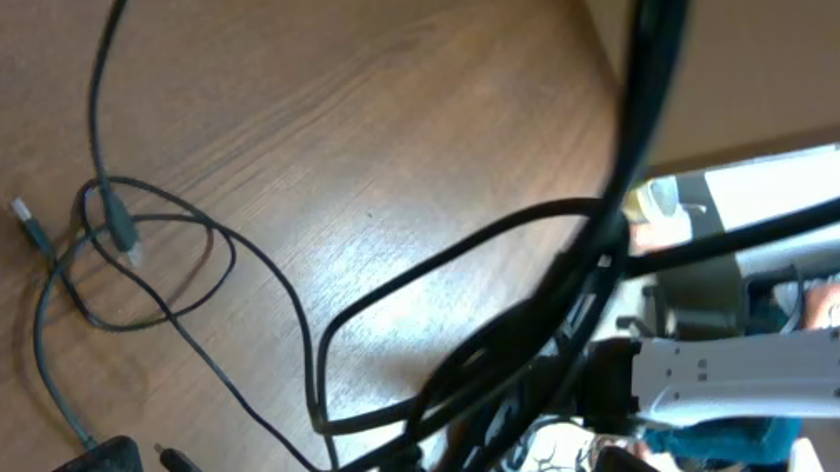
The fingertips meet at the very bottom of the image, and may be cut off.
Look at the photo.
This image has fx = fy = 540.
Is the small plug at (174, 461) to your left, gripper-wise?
yes

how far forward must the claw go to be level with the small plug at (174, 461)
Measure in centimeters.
18.7 centimeters

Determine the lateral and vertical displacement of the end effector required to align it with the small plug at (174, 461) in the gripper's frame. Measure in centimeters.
left 13.0 centimeters; down 18.4 centimeters

